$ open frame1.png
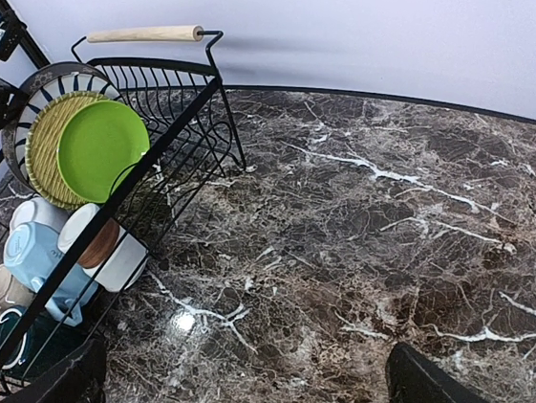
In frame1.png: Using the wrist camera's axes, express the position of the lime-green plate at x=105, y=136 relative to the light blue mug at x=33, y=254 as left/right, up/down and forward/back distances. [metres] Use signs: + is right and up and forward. [0.022, 0.152, 0.149]
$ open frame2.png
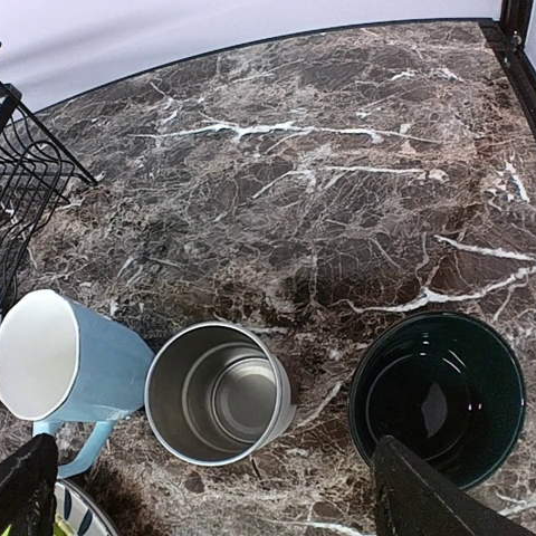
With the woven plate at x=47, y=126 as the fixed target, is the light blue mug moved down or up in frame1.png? up
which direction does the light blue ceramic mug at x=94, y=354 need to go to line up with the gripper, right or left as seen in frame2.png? right
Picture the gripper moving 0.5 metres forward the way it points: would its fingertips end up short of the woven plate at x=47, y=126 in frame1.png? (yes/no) No
